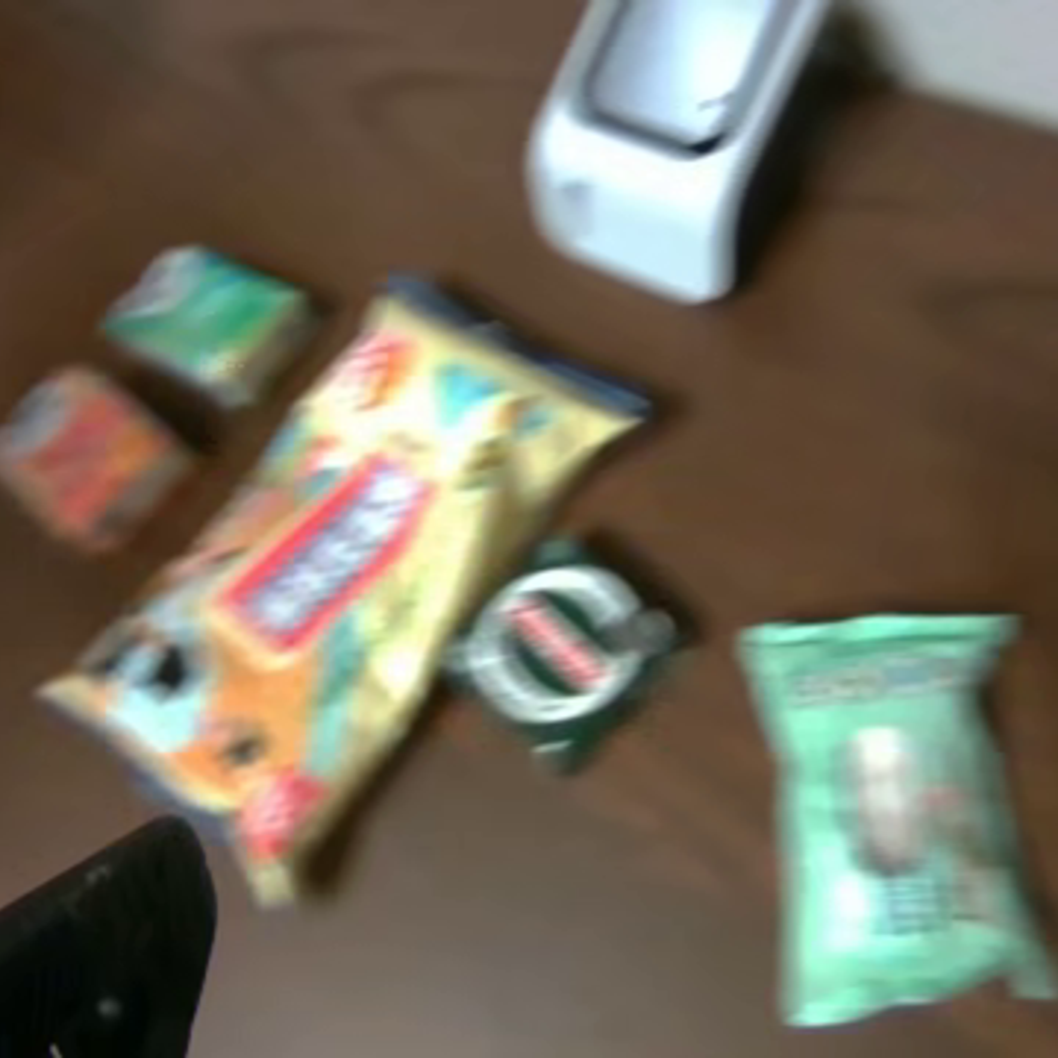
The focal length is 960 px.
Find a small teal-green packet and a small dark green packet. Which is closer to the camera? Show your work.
Small teal-green packet: pixel (909, 927), depth ≈ 27.7 cm
Small dark green packet: pixel (562, 648), depth ≈ 33.4 cm
Comparison: 27.7 < 33.4
Answer: small teal-green packet
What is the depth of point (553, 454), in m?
0.353
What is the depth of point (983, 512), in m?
0.355
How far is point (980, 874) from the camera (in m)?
0.283
